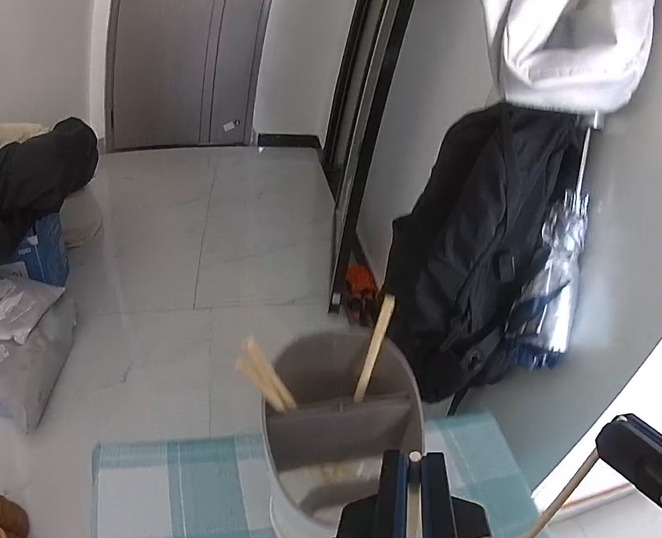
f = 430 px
**Of the two, pixel (252,367) and pixel (519,33), which is closest to the camera?**
pixel (252,367)

**What's the length of the vector from pixel (75,274) to pixel (568,147) (centimeters)? Just the number.**
139.3

**So how far away from us is pixel (160,70) in this picture (centimeters)? Just the number.**
201.7

**Estimate the distance from the camera to pixel (624,234). Measure in centimeters. Just the number.**
40.4

**Find the distance between pixel (75,274) and the camera. Measure in centimeters. Just the number.**
125.8

**Checking: how far is pixel (568,147) from my camera right now (centimeters)? Just the number.**
44.4

**how far away is pixel (170,158) from the camera in this shot
Measure in centimeters. Just the number.**
211.3

